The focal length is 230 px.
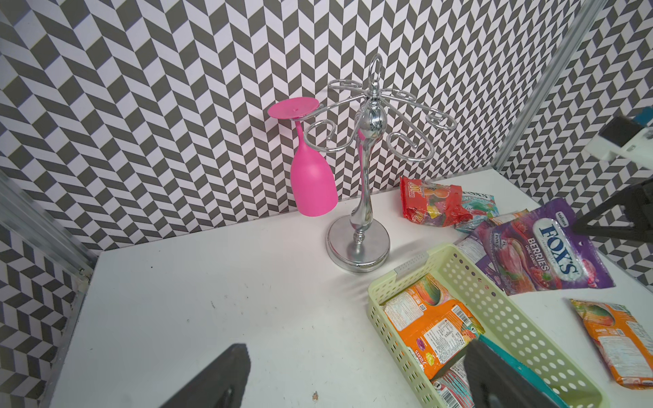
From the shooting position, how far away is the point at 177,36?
1.035ft

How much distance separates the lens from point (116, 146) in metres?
0.370

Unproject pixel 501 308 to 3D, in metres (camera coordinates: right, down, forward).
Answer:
(0.263, 0.142, 0.390)

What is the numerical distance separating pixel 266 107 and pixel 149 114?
0.583ft

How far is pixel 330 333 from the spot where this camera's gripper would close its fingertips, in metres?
0.339

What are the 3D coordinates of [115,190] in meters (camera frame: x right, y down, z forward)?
(-0.414, -0.047, 0.408)

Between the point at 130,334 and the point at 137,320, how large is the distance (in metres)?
0.023

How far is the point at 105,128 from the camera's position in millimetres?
351

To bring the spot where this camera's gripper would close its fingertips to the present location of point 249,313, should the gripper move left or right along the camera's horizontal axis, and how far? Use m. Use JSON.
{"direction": "left", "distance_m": 0.176}

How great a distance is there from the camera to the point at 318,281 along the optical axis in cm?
46.9

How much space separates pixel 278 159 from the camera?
49.2cm

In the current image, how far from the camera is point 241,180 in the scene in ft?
1.603

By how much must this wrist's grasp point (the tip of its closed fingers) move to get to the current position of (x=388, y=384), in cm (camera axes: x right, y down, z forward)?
(6.6, 19.3, 26.5)

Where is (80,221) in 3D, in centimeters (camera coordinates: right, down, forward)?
(-48.5, 0.3, 41.6)

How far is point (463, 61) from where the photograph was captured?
0.521m

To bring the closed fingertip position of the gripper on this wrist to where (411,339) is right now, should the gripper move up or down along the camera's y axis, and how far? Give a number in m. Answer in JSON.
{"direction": "down", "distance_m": 0.147}

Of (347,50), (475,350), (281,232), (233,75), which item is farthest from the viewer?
(281,232)

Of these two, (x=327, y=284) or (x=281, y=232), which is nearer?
(x=327, y=284)

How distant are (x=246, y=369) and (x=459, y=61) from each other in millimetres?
649

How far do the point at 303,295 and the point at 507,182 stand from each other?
29.60 inches

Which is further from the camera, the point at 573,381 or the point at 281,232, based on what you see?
the point at 281,232

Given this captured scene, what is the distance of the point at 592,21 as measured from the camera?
57.7cm

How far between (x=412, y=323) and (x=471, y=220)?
32.1 centimetres

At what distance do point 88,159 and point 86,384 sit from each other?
1.037ft

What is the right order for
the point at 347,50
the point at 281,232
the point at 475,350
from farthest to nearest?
the point at 281,232 → the point at 347,50 → the point at 475,350

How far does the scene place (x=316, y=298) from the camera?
44.5cm

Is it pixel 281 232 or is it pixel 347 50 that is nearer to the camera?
pixel 347 50
